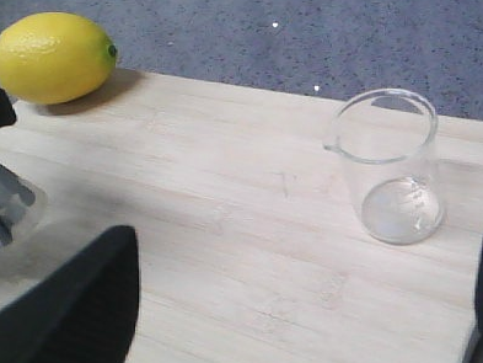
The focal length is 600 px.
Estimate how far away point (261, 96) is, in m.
0.407
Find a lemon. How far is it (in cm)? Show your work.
Pixel: (54, 58)
Endpoints: (54, 12), (54, 102)
Size in pixels = 102 - 12 = 90 px
True size ≈ 6.2 cm
Distance = focal length × true size / size in pixels = 600 × 6.2 / 90 = 41.3 cm
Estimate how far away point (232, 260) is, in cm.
30.6
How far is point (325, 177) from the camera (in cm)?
33.7
